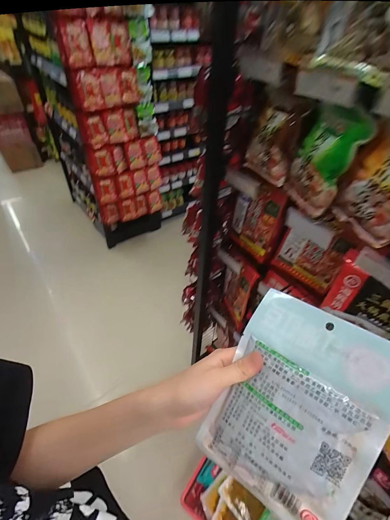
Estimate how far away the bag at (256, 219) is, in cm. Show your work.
Endpoints: (285, 194), (245, 251)
Physical span ≈ 19.4 cm
Span in pixels = √((285 - 245)² + (251 - 194)²) = 70 px
Focal length ≈ 270 px
Distance = focal length · physical span / span in pixels = 270 · 19.4 / 70 = 74.8 cm
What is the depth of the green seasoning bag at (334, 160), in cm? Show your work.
Endpoints: (359, 108), (297, 206)
Physical span ≈ 22.9 cm
Span in pixels = √((359 - 297)² + (206 - 108)²) = 116 px
Distance = focal length · physical span / span in pixels = 270 · 22.9 / 116 = 53.3 cm
